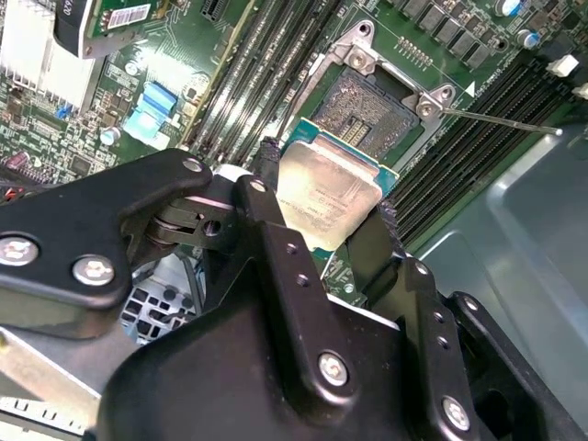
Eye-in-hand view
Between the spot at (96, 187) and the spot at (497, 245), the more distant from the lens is the spot at (497, 245).
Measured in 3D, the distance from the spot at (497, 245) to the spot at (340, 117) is 11.2 cm.
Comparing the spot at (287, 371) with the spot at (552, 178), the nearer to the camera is the spot at (287, 371).
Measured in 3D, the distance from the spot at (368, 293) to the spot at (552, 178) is 13.6 cm.
